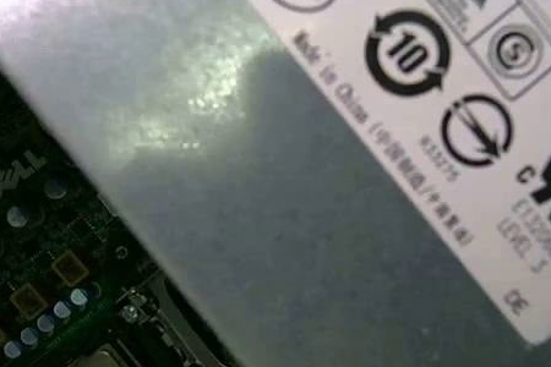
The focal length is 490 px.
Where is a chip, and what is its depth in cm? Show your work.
Position in the image: (67, 267)
Edge pixels: (60, 257), (80, 280)
Apparent size = sqrt((80 - 60)^2 + (280 - 257)^2) = 30 px
Real size ≈ 1.1 cm
Distance from the camera = focal length * real size / apparent size = 490 * 1.1 / 30 = 18.0 cm
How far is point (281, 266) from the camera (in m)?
0.038
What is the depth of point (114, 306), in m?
0.177
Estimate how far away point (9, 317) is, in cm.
17.5
